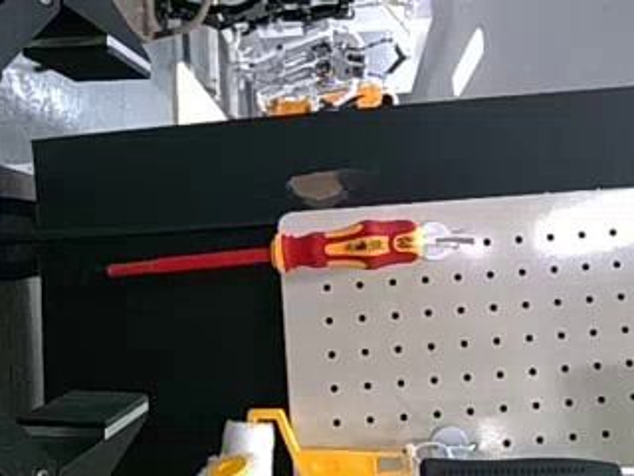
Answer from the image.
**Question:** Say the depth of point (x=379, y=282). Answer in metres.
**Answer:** 0.382 metres

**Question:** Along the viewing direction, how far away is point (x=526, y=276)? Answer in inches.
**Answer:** 14.4 inches

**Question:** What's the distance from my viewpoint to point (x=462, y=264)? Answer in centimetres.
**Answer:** 37.7 centimetres

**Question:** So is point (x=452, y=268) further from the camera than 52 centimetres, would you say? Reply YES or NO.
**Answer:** NO

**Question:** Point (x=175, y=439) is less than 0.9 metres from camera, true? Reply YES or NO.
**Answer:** YES

